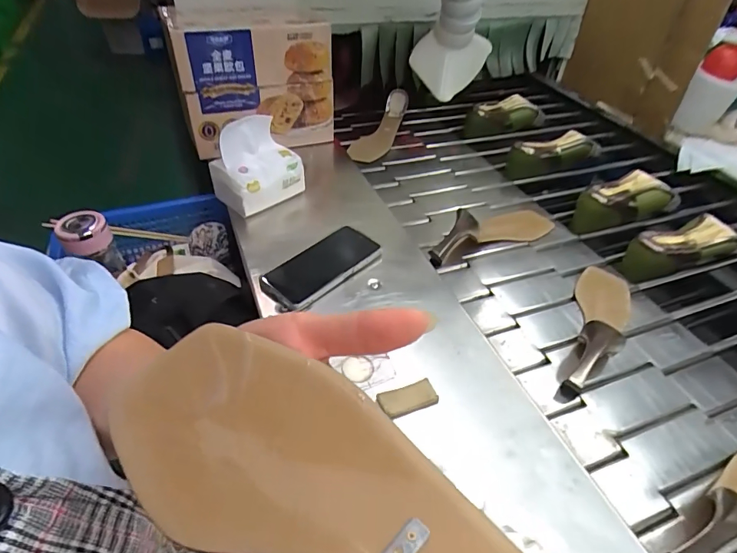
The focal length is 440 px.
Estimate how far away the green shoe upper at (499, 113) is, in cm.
108.0
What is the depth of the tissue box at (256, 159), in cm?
68.4
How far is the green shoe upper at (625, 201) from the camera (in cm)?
81.4
